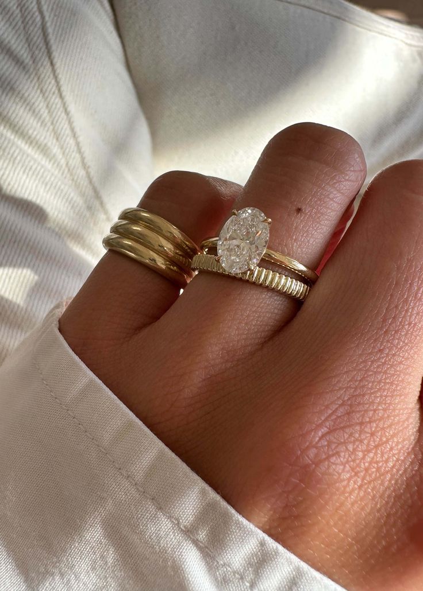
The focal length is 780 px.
| 3D dist the gold ring at (255,276) to the sparkling gemstone at (243,240) | 0.6 centimetres |
| the sparkling gemstone depth from viewpoint | 12.1 centimetres |
| straight-line distance the diamond engagement ring at (249,255) to the stacked gold ring at (154,244) | 1.8 centimetres |
| the stacked gold ring at (154,244) z distance from camera | 13.1 centimetres |
| spatial distance the point at (341,38) to the point at (27,90) | 7.1 centimetres |
| depth reading for the diamond engagement ring at (249,255) | 12.2 centimetres |
| front-most of the gold ring at (255,276), the point at (27,90) | The gold ring at (255,276) |
| the point at (206,377) distance to camera | 12.0 centimetres |
